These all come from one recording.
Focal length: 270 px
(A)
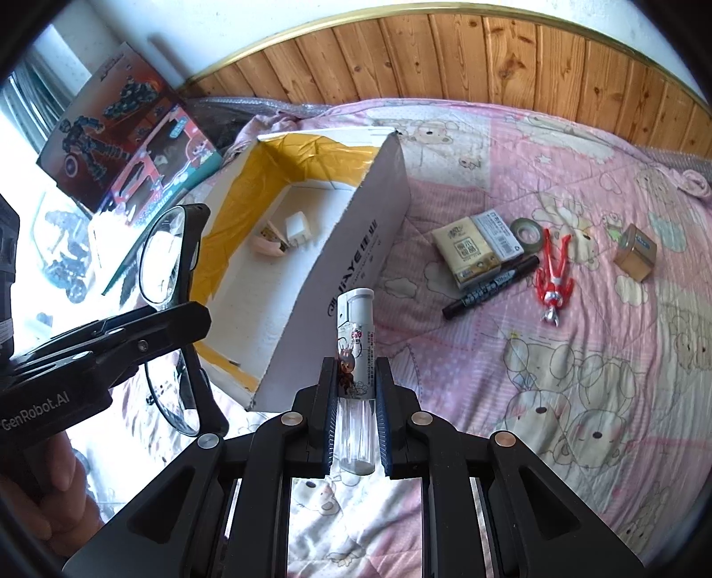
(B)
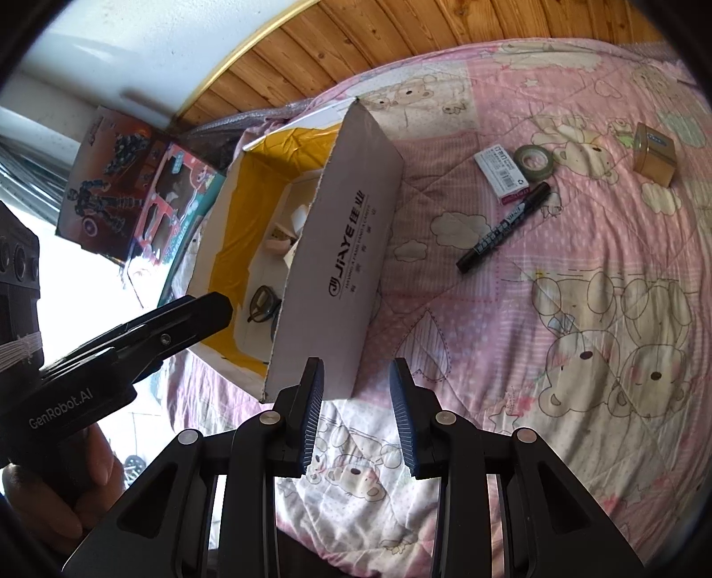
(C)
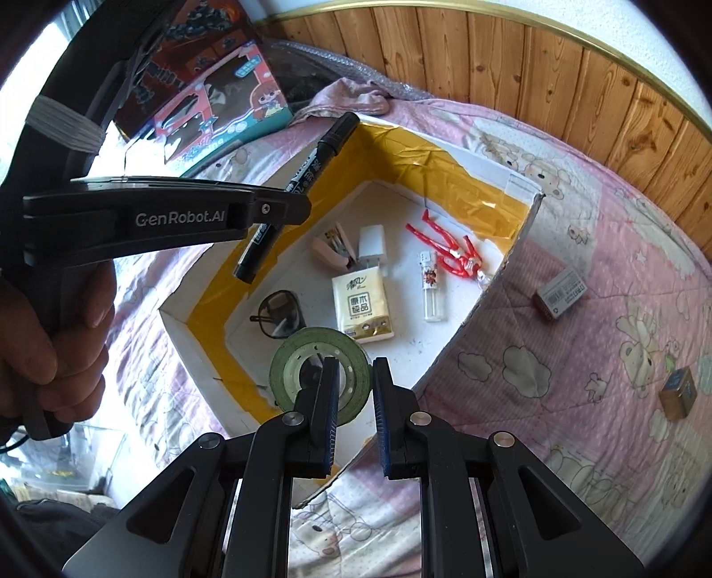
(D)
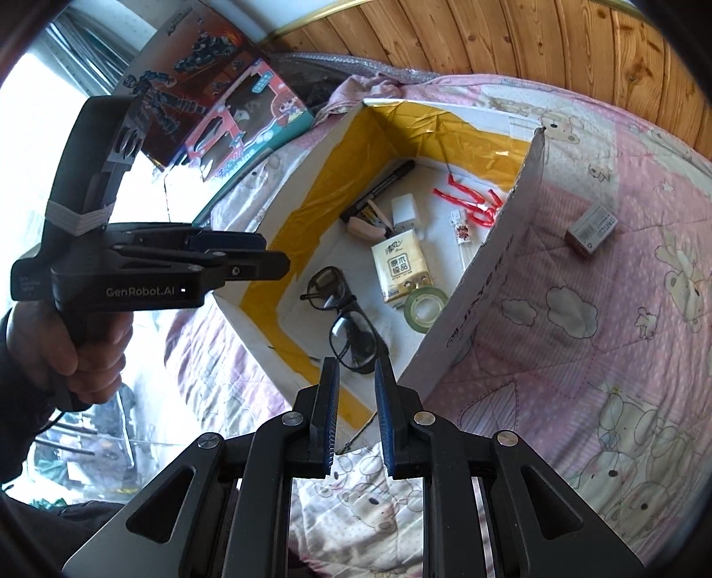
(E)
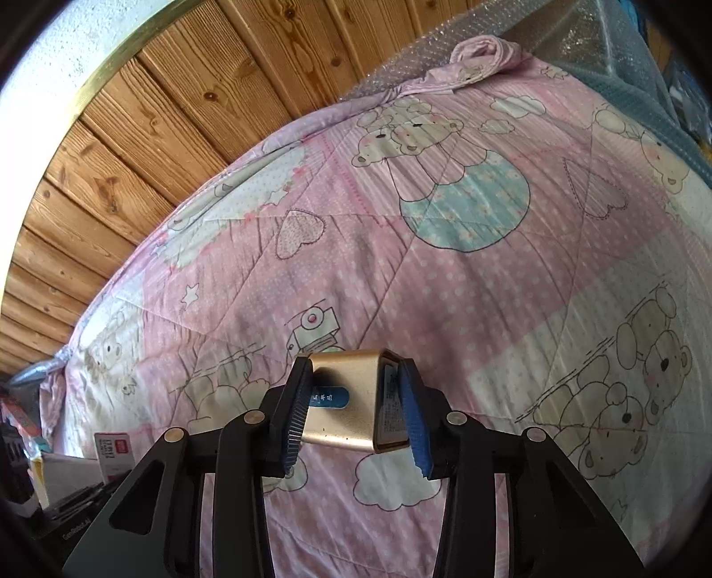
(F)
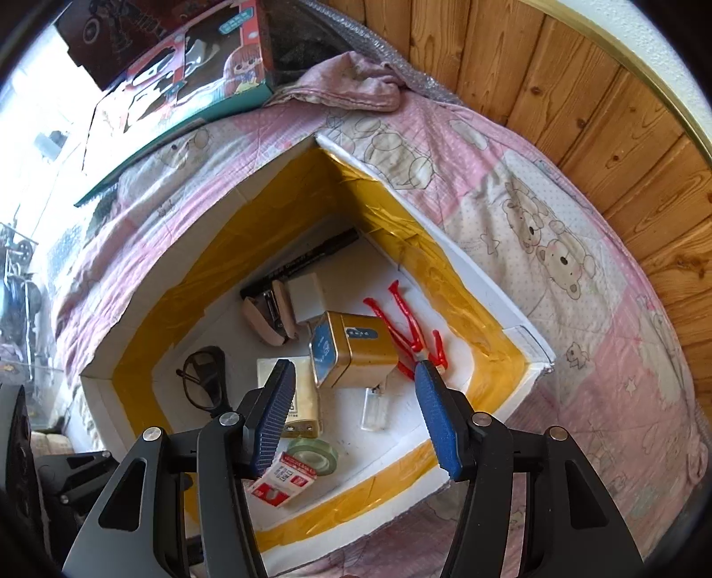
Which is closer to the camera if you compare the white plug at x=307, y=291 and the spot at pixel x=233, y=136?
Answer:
white plug at x=307, y=291
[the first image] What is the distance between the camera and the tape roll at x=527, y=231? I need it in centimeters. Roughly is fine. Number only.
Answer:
29
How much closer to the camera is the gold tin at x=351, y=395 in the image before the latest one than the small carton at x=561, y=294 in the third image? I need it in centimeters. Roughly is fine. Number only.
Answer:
13
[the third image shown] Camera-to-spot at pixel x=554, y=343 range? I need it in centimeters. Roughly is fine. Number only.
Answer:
24
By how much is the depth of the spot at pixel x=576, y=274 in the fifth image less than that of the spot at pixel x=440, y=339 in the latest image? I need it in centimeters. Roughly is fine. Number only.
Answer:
10
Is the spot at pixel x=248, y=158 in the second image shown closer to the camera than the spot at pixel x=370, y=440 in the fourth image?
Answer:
No.
